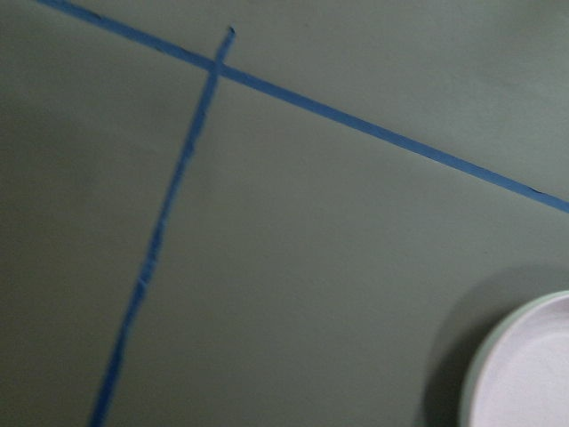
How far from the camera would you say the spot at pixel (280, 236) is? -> It's about 34.3 centimeters away.
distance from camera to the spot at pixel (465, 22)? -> I'd say 37.4 centimeters.
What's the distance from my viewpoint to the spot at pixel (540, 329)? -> About 34.9 centimeters from the camera.
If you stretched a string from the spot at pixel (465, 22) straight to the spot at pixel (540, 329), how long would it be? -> Approximately 27.8 centimeters.
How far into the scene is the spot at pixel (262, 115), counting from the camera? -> I'd say 35.2 centimeters.
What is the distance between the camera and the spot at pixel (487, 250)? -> About 35.5 centimeters from the camera.
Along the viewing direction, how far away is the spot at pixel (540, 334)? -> The spot at pixel (540, 334) sits about 34.8 centimeters away.
